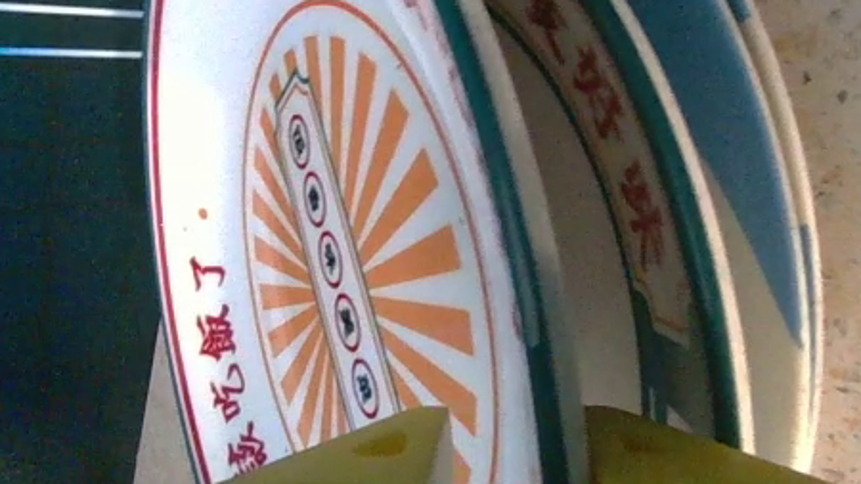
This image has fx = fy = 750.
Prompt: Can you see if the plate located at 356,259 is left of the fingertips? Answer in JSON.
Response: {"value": true}

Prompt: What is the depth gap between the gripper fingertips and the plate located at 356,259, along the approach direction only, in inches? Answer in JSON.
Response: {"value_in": 2.5}

